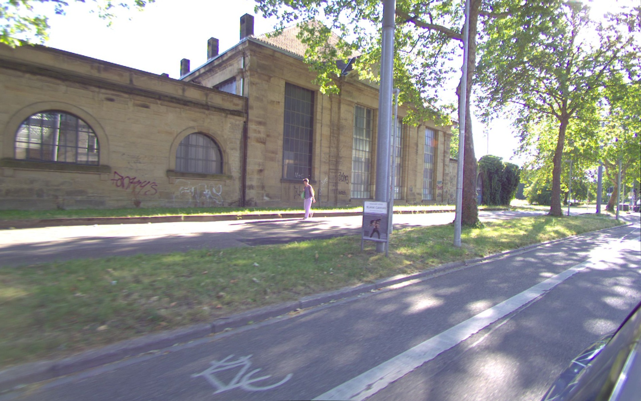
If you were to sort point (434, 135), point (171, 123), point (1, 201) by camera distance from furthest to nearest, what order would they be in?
point (434, 135) → point (171, 123) → point (1, 201)

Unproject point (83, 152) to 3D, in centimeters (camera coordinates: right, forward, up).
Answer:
(-869, 1235, 159)

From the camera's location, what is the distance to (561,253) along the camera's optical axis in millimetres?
9507

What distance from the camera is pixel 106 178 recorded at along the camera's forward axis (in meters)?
12.6

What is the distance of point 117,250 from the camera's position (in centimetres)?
668

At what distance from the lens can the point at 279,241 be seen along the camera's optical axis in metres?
8.73

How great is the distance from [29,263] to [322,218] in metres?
10.4

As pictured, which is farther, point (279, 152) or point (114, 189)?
point (279, 152)

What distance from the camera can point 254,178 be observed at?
16.9 meters

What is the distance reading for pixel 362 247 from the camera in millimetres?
8086

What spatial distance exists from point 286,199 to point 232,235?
30.5ft

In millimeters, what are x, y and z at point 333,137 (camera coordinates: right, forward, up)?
(1057, 20667, 3520)

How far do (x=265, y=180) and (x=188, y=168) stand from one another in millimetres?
3978

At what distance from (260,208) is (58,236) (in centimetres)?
792

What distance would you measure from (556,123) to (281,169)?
73.3 feet

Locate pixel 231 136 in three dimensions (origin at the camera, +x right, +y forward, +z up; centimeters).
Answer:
(-411, 1617, 283)

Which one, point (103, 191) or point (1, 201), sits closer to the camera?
point (1, 201)

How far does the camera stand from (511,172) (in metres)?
40.8

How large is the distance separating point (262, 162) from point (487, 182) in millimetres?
31298

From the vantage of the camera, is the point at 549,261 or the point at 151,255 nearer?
the point at 151,255

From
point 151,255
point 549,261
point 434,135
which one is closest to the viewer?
point 151,255

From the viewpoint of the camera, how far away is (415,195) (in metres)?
27.2

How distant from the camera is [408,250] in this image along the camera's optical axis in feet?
26.7
